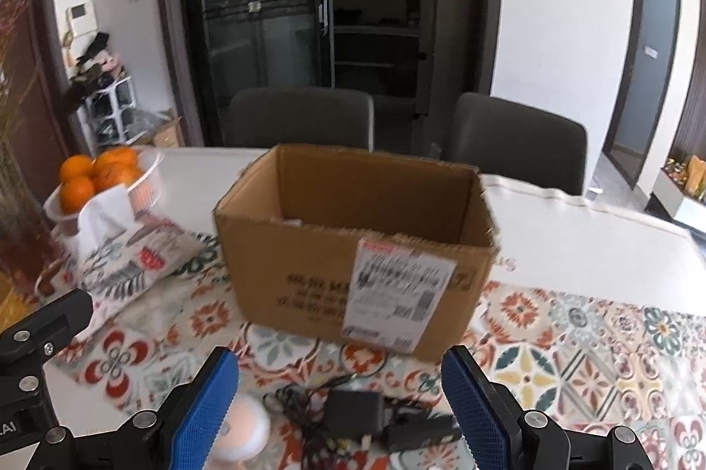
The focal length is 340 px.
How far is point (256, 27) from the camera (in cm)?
131.1
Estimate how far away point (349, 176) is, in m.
0.379
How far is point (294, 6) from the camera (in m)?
1.214
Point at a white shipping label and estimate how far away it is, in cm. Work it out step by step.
Location: (396, 287)
Edge pixels: (350, 285), (435, 308)
Size in pixels = sqrt((435 - 350)^2 + (308 - 285)^2) = 88 px
True size: about 7.5 cm
Distance = focal length * true size / size in pixels = 340 * 7.5 / 88 = 29.0 cm
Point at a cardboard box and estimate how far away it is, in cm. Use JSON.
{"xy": [299, 213], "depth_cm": 43.2}
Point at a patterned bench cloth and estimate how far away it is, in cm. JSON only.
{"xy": [598, 363], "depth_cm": 31.4}
